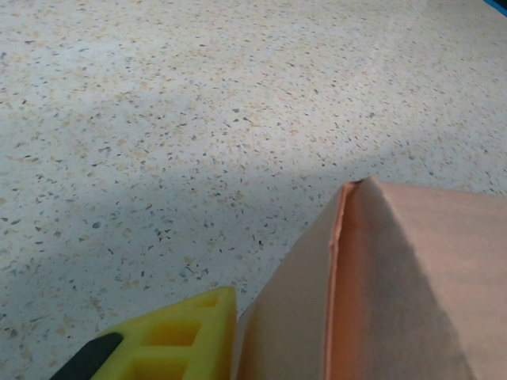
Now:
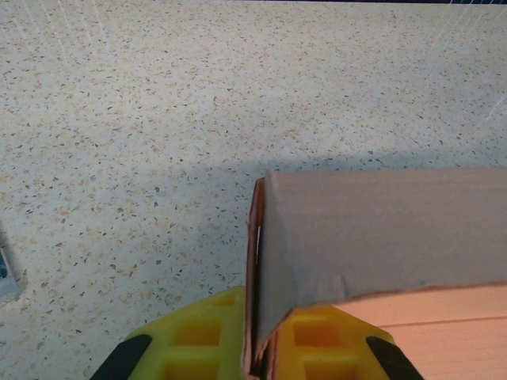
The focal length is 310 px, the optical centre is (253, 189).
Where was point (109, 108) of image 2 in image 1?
out of view
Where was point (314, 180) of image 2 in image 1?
moved
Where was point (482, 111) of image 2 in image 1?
[353, 55]
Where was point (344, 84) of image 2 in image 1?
[199, 31]
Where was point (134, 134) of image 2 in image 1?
out of view
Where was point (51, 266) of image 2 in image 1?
out of view
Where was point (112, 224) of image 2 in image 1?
out of view
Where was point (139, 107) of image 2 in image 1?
out of view
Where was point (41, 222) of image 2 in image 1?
out of view
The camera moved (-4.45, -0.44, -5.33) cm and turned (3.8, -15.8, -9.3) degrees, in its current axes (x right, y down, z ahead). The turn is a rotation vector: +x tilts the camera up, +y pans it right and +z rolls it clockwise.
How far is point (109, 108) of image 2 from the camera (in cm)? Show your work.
In image 1: out of view, so can't triangulate
Depth ≈ 24.9 cm
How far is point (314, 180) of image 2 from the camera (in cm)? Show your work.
In image 1: it moved, so can't triangulate
Depth ≈ 6.3 cm
